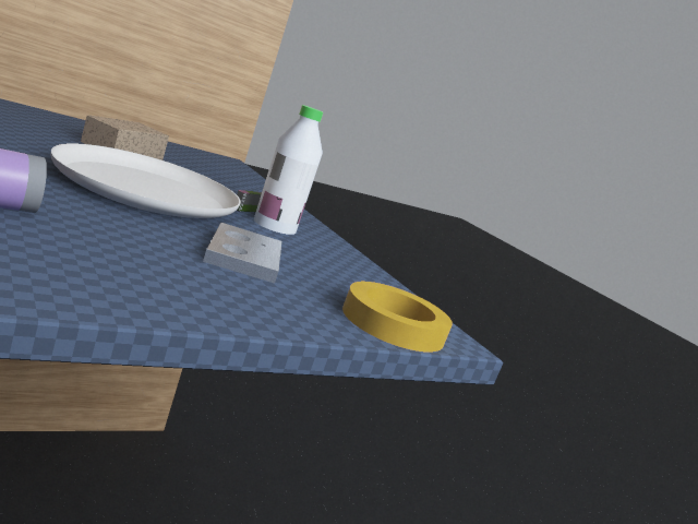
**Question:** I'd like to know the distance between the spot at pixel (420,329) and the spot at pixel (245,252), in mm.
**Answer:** Around 209mm

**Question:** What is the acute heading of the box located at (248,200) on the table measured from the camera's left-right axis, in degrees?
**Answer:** Around 55 degrees

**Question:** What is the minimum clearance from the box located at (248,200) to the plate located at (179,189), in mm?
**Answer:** Around 9mm

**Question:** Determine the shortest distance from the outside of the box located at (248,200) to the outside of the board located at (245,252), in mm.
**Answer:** Around 142mm

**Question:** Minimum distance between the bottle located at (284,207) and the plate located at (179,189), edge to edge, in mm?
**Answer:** Around 28mm

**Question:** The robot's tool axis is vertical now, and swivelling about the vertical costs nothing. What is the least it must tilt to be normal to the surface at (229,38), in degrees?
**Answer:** Around 90 degrees

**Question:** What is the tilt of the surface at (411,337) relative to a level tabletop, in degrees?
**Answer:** Around 90 degrees

